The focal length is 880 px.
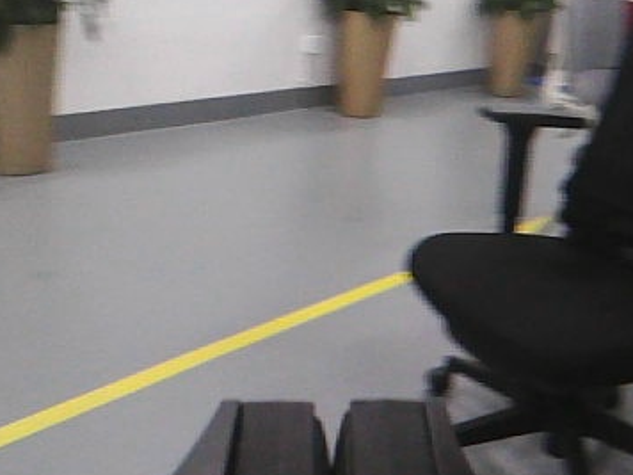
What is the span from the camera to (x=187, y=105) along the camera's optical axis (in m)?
3.94

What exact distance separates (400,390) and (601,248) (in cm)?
54.8

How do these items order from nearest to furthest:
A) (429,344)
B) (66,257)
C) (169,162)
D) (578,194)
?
(578,194) → (429,344) → (66,257) → (169,162)

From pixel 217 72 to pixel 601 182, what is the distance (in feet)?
8.44

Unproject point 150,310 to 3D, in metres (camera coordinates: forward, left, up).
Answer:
(2.220, 0.417, -0.183)

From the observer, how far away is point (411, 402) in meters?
0.12

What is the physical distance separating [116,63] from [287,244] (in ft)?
4.50

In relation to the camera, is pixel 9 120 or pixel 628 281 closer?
pixel 628 281

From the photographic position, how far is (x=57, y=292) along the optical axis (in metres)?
2.27

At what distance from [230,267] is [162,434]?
32.98 inches

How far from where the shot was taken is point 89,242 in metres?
2.59

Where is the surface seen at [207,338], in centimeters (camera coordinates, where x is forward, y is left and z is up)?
(210.7, 26.0, -24.2)

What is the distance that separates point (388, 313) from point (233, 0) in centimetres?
215.5

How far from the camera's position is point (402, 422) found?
11.3 cm

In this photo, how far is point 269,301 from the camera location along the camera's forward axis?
232.9 centimetres

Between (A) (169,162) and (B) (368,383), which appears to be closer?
(B) (368,383)

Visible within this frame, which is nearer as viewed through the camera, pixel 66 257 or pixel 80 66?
pixel 66 257

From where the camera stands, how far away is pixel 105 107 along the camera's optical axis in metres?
3.64

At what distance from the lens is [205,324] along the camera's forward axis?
2175mm

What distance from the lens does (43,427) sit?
172.0 centimetres

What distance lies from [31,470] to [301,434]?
1622 mm

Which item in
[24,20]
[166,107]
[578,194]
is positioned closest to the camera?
[578,194]

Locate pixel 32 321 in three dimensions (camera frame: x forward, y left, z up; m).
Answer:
(2.113, 0.677, -0.199)
